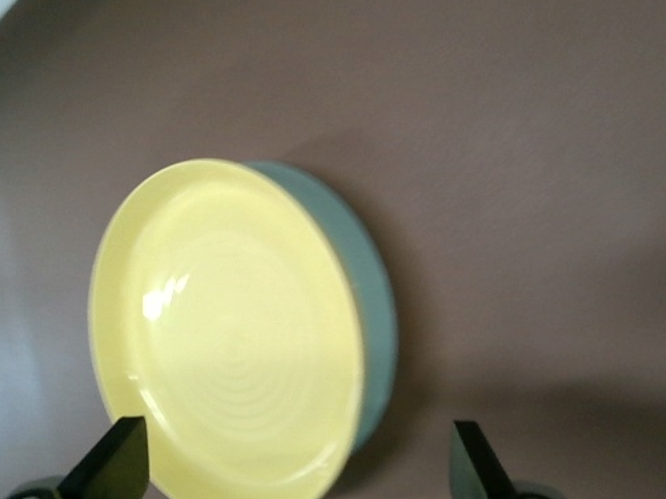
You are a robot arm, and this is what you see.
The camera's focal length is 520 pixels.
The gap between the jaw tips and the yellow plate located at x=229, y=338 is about 5.0 inches.
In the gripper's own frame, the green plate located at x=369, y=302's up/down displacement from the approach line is 1.0 inches up.
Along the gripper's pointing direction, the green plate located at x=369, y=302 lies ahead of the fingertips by 2.9 inches.
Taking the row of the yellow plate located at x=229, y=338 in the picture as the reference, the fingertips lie below it.
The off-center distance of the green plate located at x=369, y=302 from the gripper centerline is 1.0 inches to the right.
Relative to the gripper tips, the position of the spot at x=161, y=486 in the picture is lower.
